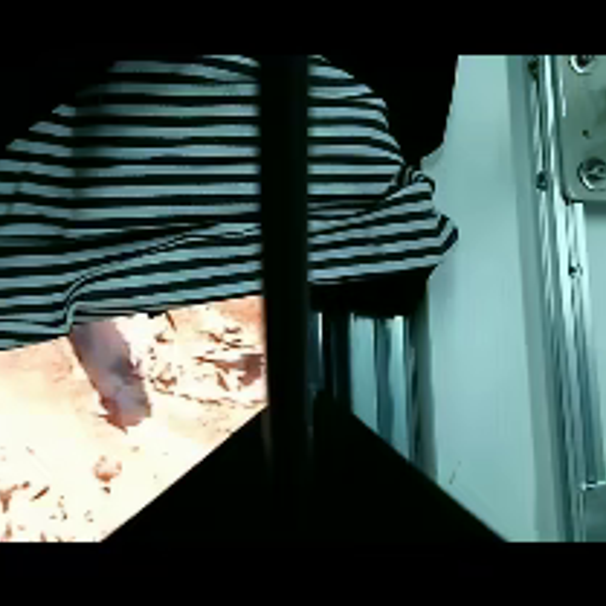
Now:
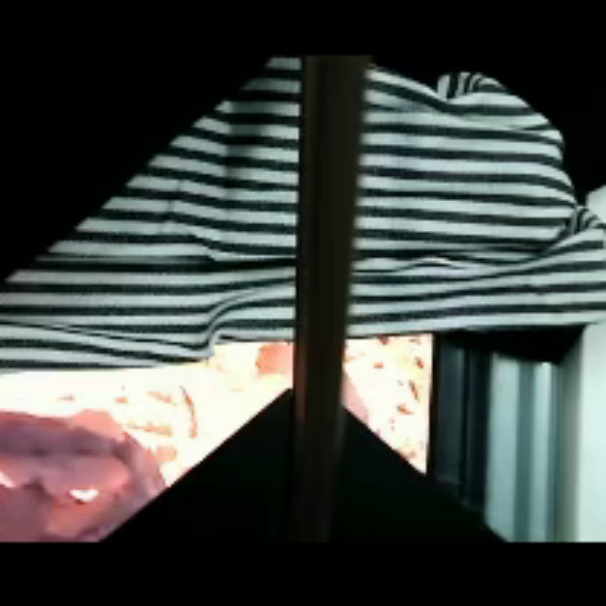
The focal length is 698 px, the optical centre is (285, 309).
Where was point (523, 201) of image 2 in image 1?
[355, 160]
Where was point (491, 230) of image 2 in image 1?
[328, 188]
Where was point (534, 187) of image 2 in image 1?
[364, 147]
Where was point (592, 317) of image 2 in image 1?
[426, 261]
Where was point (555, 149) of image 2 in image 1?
[380, 114]
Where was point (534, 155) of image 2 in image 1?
[363, 119]
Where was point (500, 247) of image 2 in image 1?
[337, 204]
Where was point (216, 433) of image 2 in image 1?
[86, 412]
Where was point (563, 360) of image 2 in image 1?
[412, 311]
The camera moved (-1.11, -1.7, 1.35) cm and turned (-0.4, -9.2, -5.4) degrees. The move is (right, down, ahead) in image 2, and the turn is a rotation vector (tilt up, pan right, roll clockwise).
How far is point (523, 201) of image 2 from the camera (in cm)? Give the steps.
Match in image 1: (355, 160)
Lens distortion: small
Corrected for the turn = (355, 160) rotated by (0.4, 9.2, 5.4) degrees = (486, 163)
Disparity in y = 163 − 201 = -38 px
Pixels from centre = 163 − 309 = -146 px
Depth = (focal length × move down − pixels from centre × move ahead) / disparity = (698 × (-1.7) − (-146) × 1.35) / (-38) = (-1186.6 − (-197.1)) / (-38) = -989.5 / (-38) = 26.0 cm
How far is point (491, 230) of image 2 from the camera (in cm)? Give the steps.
Match in image 1: (328, 188)
Lens distortion: small
Corrected for the turn = (328, 188) rotated by (0.4, 9.2, 5.4) degrees = (454, 190)
Disparity in y = 190 − 230 = -40 px
Pixels from centre = 190 − 309 = -119 px
Depth = (focal length × move down − pixels from centre × move ahead) / disparity = (698 × (-1.7) − (-119) × 1.35) / (-40) = (-1186.6 − (-160.65)) / (-40) = -1025.95 / (-40) = 25.6 cm
